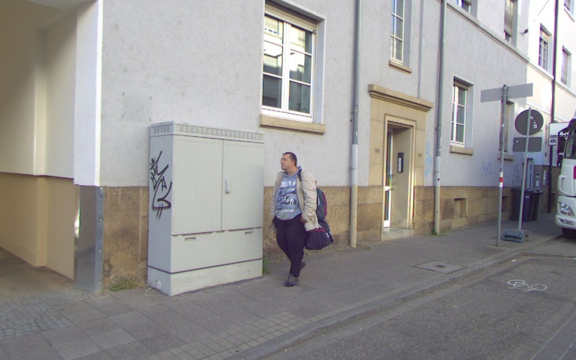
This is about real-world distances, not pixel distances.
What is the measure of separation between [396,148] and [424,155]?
0.67 meters

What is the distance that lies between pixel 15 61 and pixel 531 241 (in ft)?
34.3

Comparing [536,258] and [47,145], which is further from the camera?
[536,258]

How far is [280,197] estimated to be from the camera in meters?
5.41

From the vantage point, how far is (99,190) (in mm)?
4548

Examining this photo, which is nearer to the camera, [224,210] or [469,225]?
[224,210]

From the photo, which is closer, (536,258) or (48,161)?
(48,161)

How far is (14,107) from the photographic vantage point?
615cm

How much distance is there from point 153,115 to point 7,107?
10.0 feet

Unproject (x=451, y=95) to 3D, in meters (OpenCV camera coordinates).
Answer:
(4.08, -2.05, 11.21)

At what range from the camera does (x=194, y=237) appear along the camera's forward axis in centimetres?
486

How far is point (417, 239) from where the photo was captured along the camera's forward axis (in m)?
9.26

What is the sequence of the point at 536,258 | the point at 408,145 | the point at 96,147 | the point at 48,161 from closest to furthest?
the point at 96,147 → the point at 48,161 → the point at 536,258 → the point at 408,145

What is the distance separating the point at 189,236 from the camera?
4821 mm

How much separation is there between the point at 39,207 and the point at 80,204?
1.44m

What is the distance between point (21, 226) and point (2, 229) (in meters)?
1.01

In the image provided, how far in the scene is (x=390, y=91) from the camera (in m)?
8.83

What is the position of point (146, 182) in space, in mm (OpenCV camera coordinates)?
(-1661, 27, 5001)

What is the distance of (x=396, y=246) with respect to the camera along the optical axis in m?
8.28

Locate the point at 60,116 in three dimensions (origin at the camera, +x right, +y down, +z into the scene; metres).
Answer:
(-2.85, -0.77, 5.24)

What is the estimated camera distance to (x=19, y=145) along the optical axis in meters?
5.96

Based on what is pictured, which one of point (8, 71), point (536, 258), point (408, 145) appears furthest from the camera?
point (408, 145)

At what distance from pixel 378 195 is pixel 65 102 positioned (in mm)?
5929
